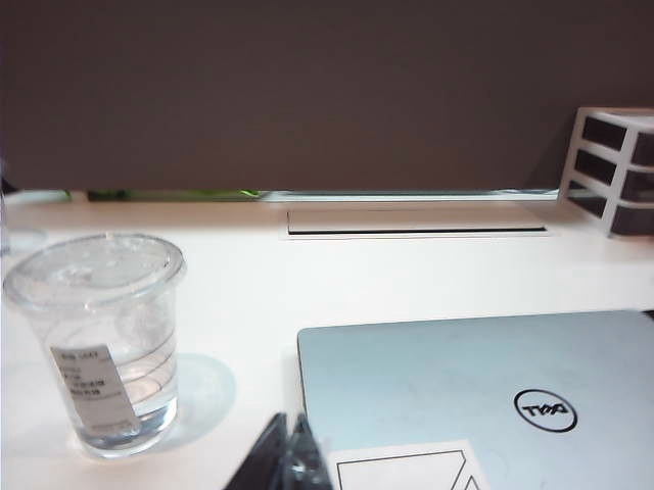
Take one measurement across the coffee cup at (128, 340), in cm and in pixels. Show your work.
Actual size ~ 13.5 cm
Edge pixels: (73, 239), (172, 422)
Apparent size = sqrt((172 - 73)**2 + (422 - 239)**2) = 208 px
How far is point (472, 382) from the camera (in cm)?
33.7
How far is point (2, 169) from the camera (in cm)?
68.3
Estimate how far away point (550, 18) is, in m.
0.654
